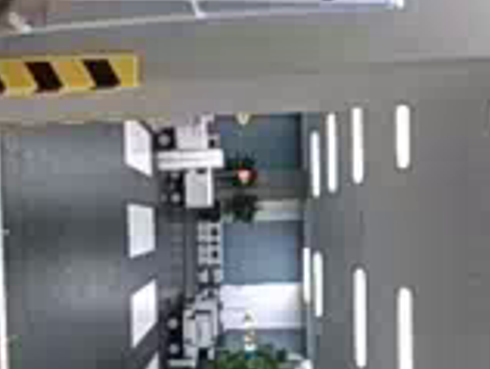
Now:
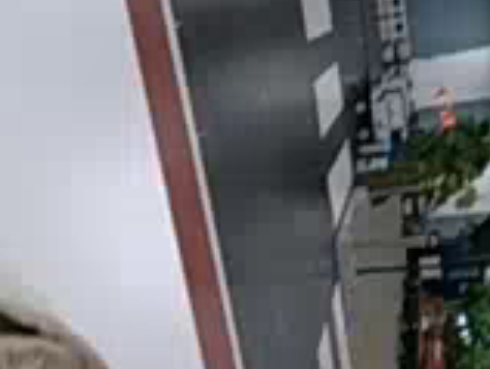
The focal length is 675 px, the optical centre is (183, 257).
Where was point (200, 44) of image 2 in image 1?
[24, 251]
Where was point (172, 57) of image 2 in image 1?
out of view
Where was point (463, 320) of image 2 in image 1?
out of view
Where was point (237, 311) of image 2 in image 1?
out of view
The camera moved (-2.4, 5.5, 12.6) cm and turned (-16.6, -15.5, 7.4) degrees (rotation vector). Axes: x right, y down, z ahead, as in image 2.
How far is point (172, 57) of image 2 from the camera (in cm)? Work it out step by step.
Match in image 1: out of view, so can't triangulate
Depth by eye ≈ 298.7 cm
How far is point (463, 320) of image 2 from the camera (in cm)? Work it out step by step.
Match in image 1: out of view, so can't triangulate
Depth by eye ≈ 1275.6 cm
